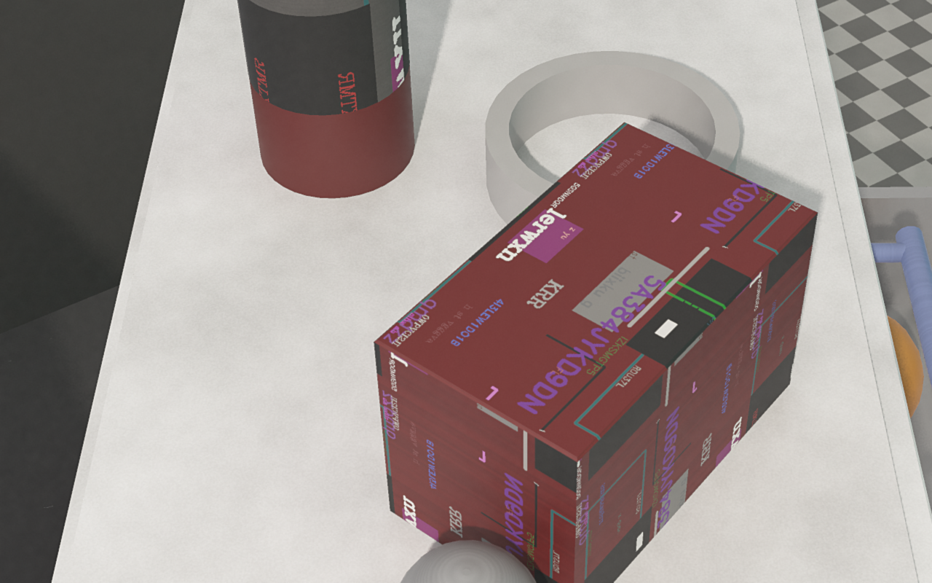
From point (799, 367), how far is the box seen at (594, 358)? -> The 3D distance between point (799, 367) and the box seen at (594, 358) comes to 127 mm.
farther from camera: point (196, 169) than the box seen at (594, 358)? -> yes
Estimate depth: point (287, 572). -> Point (287, 572) has a depth from the camera of 510 mm.
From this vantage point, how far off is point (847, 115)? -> Point (847, 115) is at a depth of 2571 mm.
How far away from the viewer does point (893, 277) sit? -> The distance between the lens and point (893, 277) is 855 mm.
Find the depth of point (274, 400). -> Point (274, 400) is at a depth of 559 mm.
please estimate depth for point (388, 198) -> Relative to the camera, point (388, 198) sits at a depth of 629 mm.
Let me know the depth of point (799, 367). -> The range from the camera to point (799, 367) is 563 mm.
